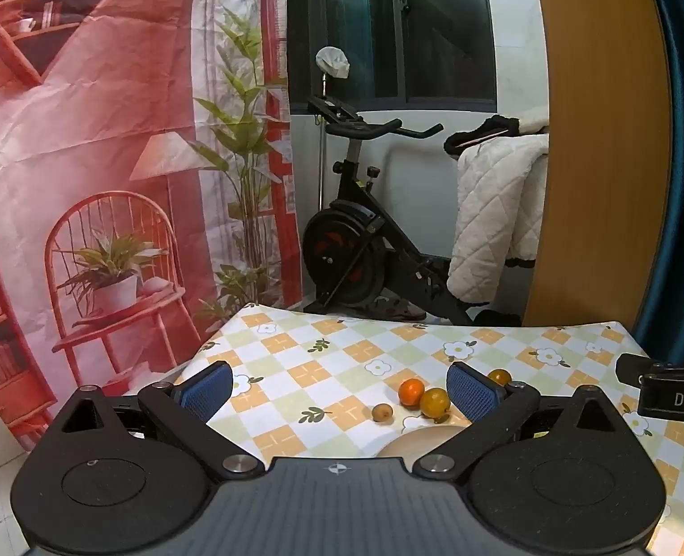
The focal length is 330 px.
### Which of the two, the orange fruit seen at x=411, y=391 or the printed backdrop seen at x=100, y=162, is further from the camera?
printed backdrop

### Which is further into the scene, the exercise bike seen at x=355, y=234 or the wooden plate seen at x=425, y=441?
exercise bike

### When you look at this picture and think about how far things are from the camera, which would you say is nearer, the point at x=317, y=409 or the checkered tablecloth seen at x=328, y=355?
point at x=317, y=409

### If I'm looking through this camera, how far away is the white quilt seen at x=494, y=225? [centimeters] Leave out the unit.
86.5

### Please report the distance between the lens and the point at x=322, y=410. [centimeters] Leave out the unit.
46.0

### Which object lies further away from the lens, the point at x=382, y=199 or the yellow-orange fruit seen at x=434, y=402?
point at x=382, y=199

